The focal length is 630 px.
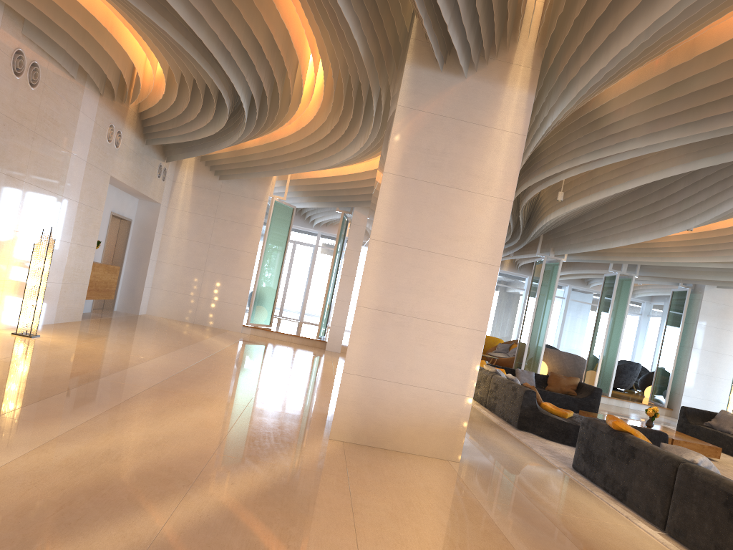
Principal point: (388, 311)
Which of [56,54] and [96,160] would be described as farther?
[96,160]

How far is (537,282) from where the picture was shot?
16490mm

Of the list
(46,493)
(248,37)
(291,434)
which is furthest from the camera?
(248,37)

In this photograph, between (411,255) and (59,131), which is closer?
(411,255)

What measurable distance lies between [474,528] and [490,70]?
4.07m

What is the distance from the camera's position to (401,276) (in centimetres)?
586

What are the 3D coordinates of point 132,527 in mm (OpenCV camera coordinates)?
(-1233, 1040, 3060)

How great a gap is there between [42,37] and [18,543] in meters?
7.28

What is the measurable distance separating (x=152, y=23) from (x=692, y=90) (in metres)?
5.20

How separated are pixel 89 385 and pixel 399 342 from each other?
2.97 metres

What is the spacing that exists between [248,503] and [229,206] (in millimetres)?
12548

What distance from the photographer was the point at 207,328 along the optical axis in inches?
581

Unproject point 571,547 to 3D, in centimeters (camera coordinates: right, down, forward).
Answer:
(119, 153, 412)

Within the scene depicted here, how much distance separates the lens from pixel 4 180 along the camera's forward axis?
7709 mm

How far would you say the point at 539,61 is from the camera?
5.94m

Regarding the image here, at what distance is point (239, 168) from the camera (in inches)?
561

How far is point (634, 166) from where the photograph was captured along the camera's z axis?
8.21 metres

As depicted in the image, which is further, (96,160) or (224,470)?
(96,160)

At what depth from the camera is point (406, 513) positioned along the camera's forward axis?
4135mm

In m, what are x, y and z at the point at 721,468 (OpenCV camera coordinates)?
(4.74, 2.22, 9.02)

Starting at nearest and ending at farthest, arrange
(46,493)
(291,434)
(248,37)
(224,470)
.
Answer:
(46,493) → (224,470) → (291,434) → (248,37)

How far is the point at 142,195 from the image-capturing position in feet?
44.1

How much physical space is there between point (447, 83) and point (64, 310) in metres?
7.61
